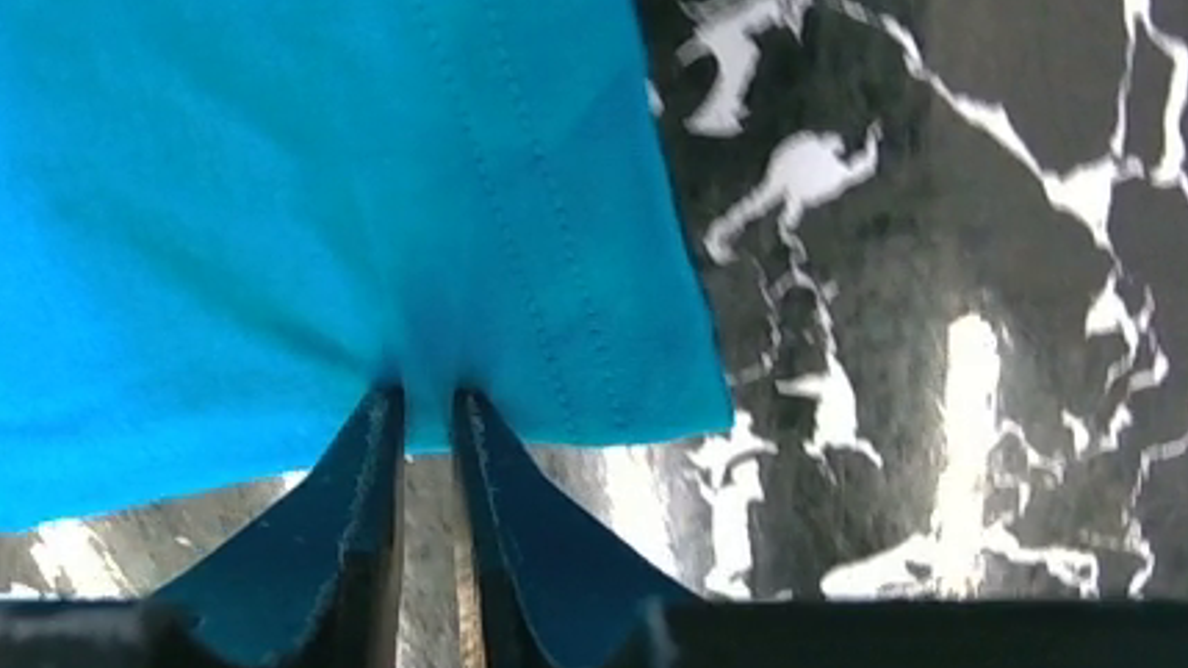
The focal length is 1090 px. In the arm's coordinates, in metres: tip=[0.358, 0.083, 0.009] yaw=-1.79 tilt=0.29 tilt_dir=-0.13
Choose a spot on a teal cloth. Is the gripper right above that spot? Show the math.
Teal cloth: pixel (90, 45)
Going straight down, the gripper lands at: (424, 417)
Offset right in the image ~ -0.036 m
Offset up in the image ~ 0.055 m
Image right, in the arm's axes = (cos(yaw), sin(yaw)) = (cos(-1.79), sin(-1.79)) = (-0.217, -0.976)
Image up, in the arm's axes = (-sin(yaw), cos(yaw)) = (0.976, -0.217)
Move = offset right * image right + offset up * image up = -0.036 * (-0.217, -0.976) + 0.055 * (0.976, -0.217) = (0.061, 0.023) m
New position = tip + move = (0.358, 0.083) + (0.061, 0.023) = (0.419, 0.106) m
Distance to move = sqrt(0.061**2 + 0.023**2) = 0.065 m
Lined up (within 0.02 m)? 0.065 >= 0.02, so no
